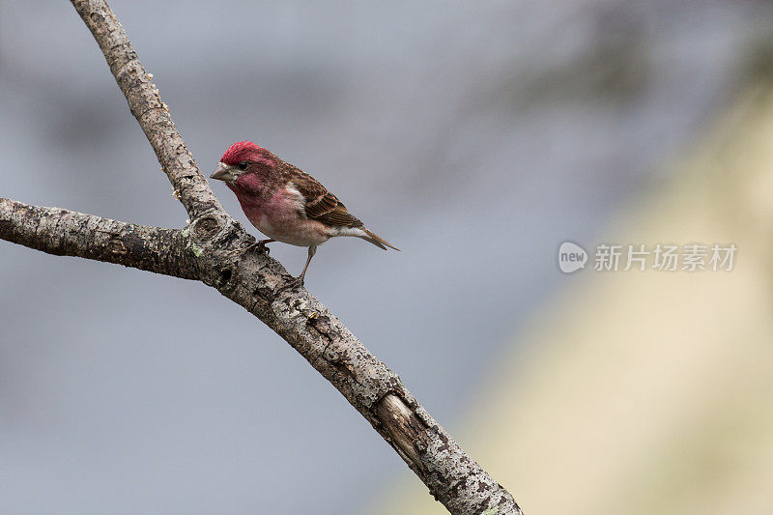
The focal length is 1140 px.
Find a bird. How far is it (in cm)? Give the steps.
Position in the image: (287, 201)
Edges: (221, 158), (399, 249)
Apparent span = sqrt((399 - 221)^2 + (249 - 158)^2) = 200 px
Real span: about 13.8 cm
Distance = focal length * real span / apparent span = 1140 * 13.8 / 200 = 78.7 cm
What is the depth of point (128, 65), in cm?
83.1
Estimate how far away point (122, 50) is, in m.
0.84
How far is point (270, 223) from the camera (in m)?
0.78
